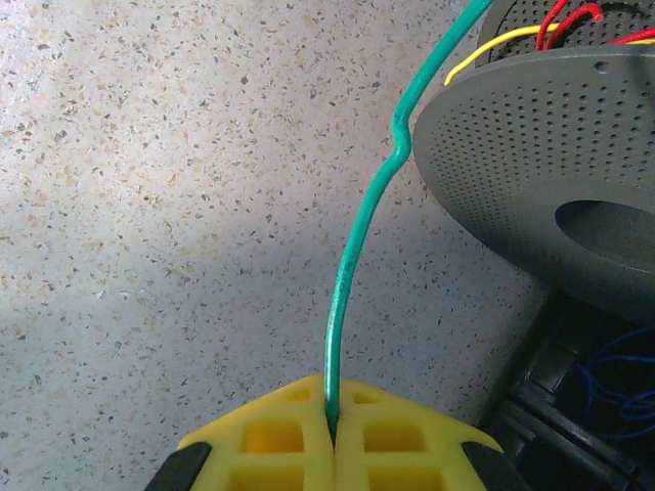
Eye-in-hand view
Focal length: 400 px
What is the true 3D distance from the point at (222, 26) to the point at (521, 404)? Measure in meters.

Roughly 0.269 m

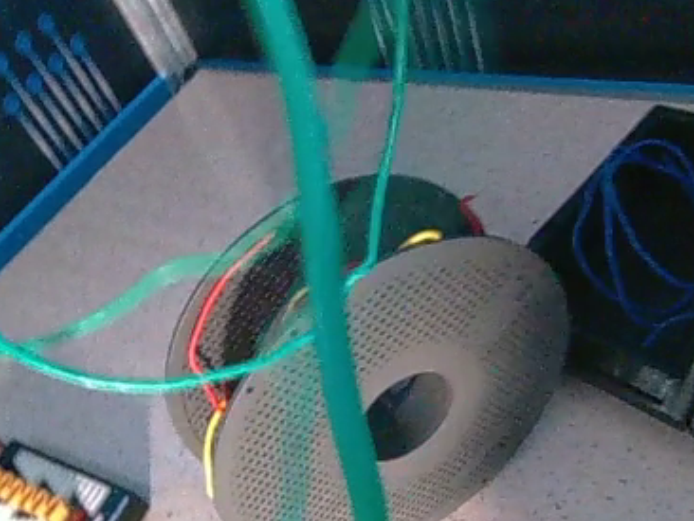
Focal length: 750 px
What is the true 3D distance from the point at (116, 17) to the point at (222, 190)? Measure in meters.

Roughly 0.326 m

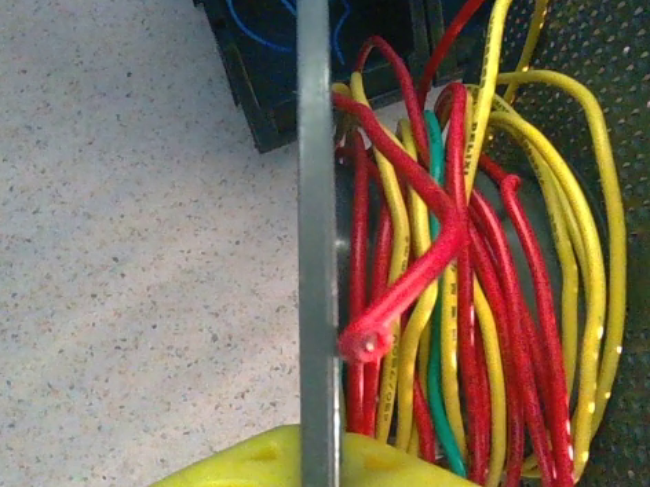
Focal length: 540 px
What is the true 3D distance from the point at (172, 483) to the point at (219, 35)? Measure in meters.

Roughly 0.279 m

